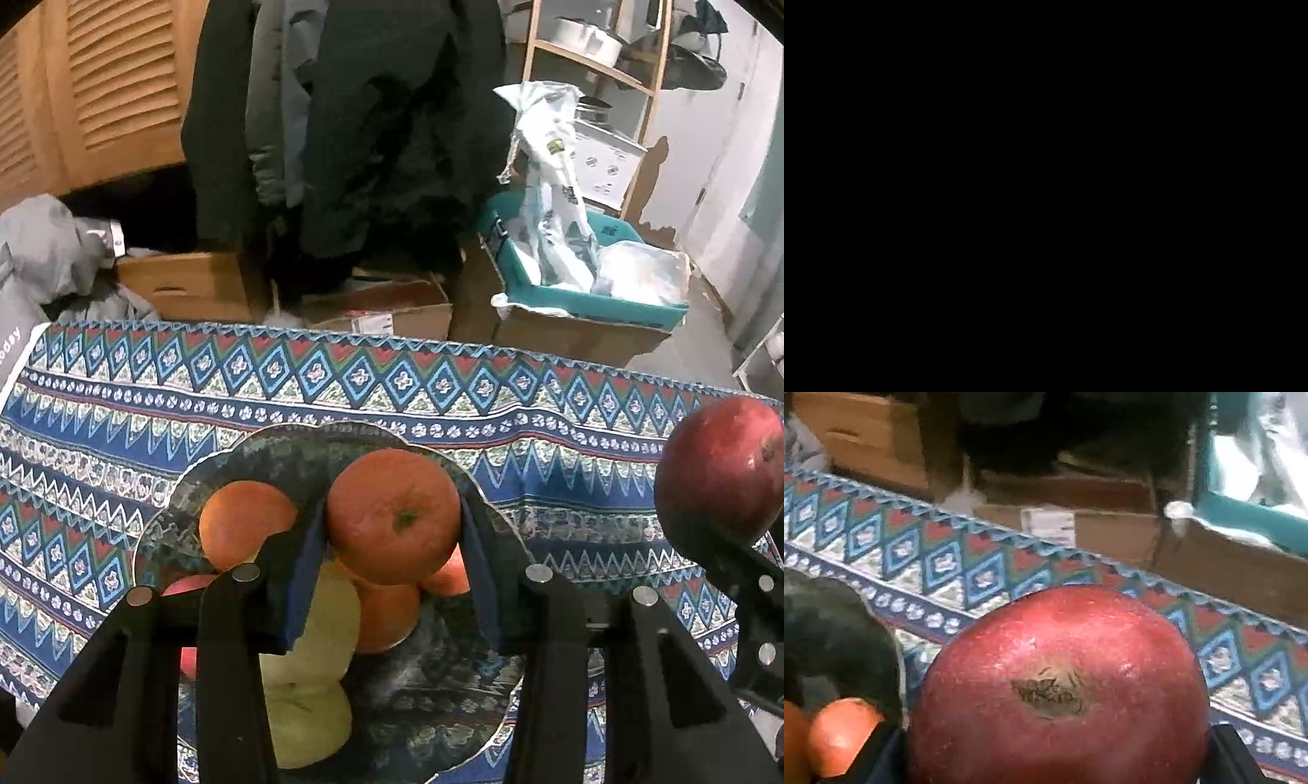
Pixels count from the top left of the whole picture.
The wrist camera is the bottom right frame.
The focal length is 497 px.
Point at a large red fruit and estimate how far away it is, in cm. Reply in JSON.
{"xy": [1054, 728], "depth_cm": 9.0}
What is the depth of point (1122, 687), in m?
0.094
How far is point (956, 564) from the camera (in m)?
0.346
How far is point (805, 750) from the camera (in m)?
0.229
